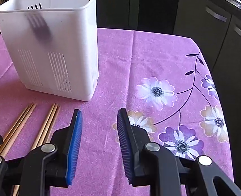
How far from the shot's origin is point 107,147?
0.232 metres

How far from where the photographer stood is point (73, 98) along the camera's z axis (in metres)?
0.280

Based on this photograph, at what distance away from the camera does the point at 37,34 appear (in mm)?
189

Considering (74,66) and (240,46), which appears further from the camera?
(240,46)

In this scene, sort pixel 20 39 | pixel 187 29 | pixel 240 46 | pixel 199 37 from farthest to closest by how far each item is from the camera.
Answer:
pixel 187 29 > pixel 199 37 > pixel 240 46 > pixel 20 39

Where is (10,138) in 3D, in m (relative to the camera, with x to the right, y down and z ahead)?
(-0.162, 0.068, 0.220)

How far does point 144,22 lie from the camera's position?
1.425 meters

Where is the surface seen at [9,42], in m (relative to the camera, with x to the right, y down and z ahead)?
(-0.159, -0.077, 0.205)

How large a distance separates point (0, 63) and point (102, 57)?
0.811ft

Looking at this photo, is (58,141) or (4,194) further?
(58,141)

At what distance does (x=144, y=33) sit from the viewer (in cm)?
43.8

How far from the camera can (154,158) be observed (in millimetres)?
81

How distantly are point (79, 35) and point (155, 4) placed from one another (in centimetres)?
117.8

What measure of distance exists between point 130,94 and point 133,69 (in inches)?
2.67

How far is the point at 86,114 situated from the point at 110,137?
5.5cm

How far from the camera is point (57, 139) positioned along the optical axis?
92mm

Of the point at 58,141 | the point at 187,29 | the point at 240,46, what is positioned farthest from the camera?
the point at 187,29

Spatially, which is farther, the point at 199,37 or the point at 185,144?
the point at 199,37

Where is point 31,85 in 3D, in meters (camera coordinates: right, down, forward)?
(-0.155, -0.019, 0.278)

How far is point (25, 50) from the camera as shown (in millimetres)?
212

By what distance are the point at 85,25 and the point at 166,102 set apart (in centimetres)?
18.2

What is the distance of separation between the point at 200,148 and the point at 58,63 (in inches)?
9.34

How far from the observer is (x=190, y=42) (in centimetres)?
42.2
